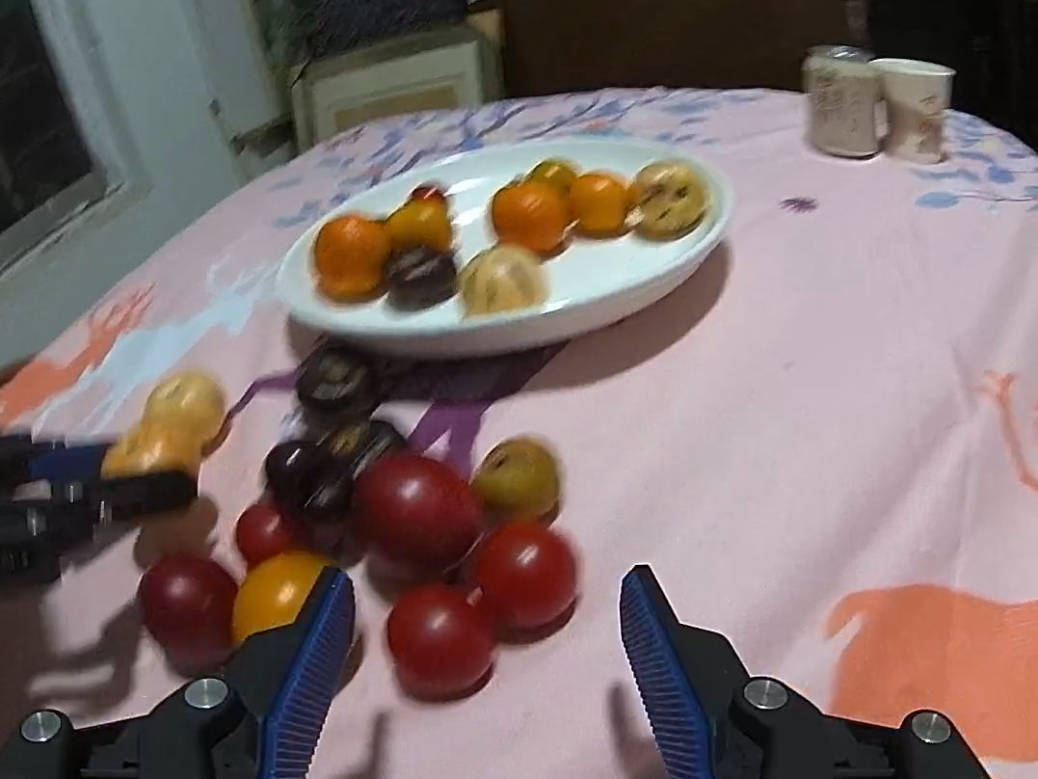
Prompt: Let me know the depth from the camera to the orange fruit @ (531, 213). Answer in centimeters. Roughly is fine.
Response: 30 cm or so.

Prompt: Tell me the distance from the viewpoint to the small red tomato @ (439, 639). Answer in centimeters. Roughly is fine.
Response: 14 cm.

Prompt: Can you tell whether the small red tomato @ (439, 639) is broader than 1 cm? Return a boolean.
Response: True

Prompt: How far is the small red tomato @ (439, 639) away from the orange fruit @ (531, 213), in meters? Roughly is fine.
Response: Approximately 0.23 m.

